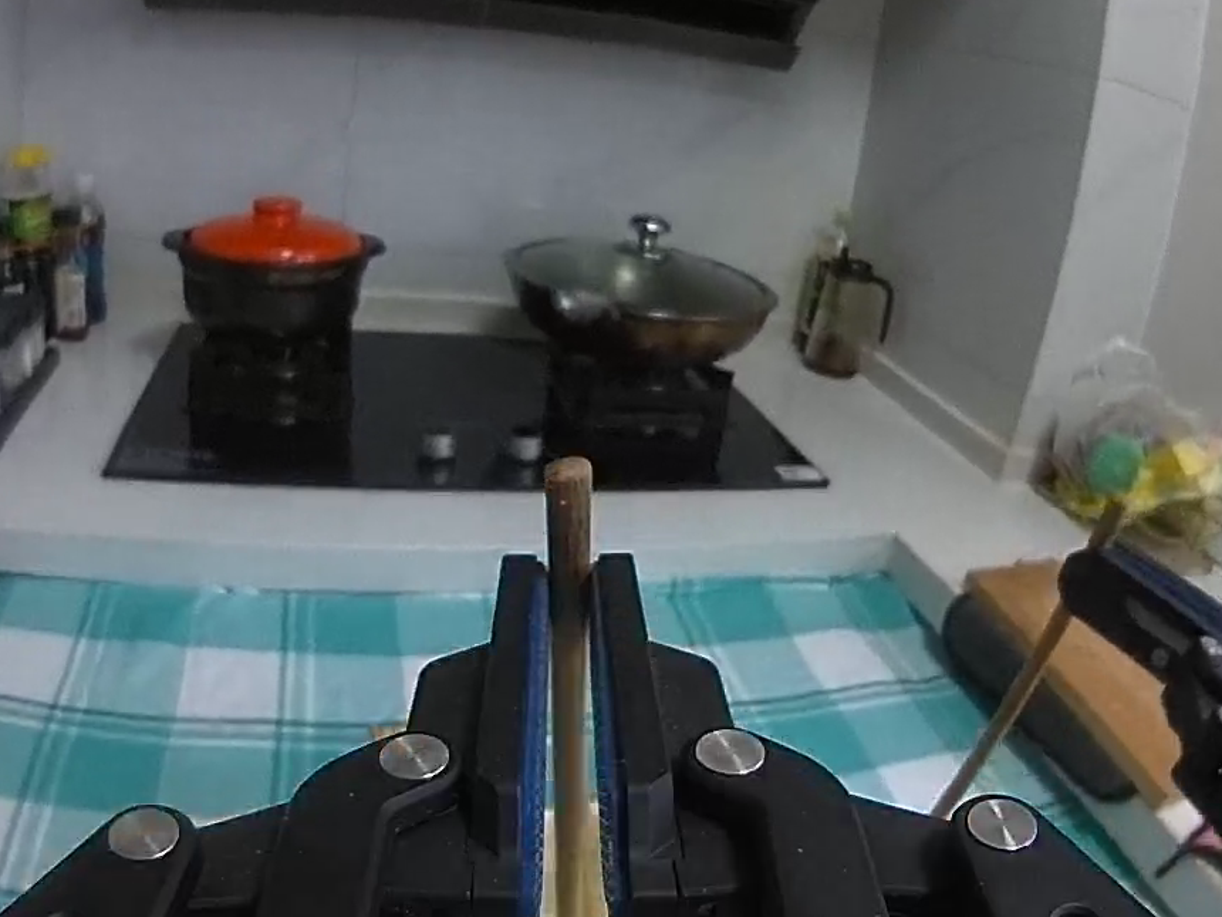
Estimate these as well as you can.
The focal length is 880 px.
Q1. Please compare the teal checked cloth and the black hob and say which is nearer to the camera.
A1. teal checked cloth

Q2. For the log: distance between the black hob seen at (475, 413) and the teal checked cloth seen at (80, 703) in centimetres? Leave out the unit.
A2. 55.3

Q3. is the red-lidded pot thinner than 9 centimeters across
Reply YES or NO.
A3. NO

